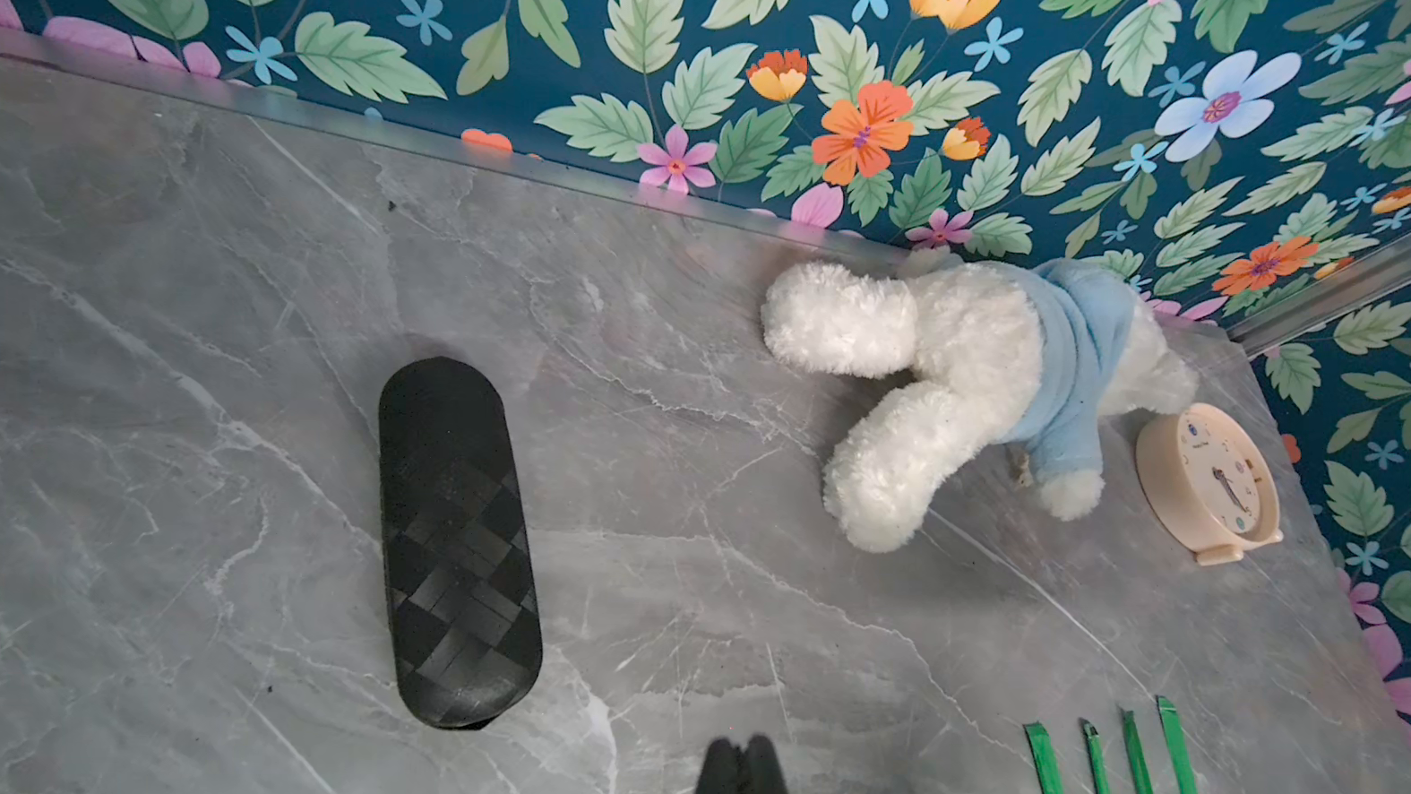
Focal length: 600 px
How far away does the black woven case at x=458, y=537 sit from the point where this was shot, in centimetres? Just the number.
27.3

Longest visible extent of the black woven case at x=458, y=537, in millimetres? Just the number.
165

